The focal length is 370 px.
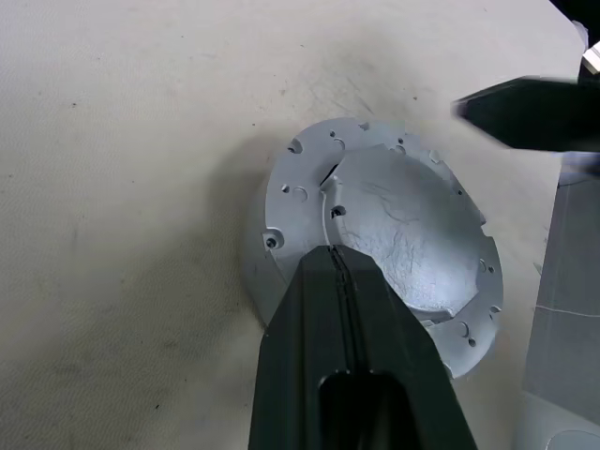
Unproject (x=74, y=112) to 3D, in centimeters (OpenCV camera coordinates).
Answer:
(-7.7, -3.9, 12.4)

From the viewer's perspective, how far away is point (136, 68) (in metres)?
0.141

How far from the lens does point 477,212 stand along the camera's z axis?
14.0 centimetres

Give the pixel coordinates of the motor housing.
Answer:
[258, 272]

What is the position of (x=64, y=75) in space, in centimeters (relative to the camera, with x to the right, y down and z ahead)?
(-8.2, -5.3, 12.7)

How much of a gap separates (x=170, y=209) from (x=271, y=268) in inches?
1.83

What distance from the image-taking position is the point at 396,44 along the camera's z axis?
0.249 m

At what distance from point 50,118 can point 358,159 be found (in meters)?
0.103

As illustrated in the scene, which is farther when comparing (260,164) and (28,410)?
(260,164)

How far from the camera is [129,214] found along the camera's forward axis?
0.393ft

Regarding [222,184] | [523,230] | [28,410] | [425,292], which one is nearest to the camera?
[28,410]

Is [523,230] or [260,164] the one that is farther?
[523,230]

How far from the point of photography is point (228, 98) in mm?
158

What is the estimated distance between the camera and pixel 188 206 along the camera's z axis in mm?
130

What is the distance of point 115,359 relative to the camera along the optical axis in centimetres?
10.3

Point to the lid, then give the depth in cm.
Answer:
(393,234), 11.7 cm

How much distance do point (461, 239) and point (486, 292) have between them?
20 mm

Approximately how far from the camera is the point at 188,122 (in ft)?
0.471

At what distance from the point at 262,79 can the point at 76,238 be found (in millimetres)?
109
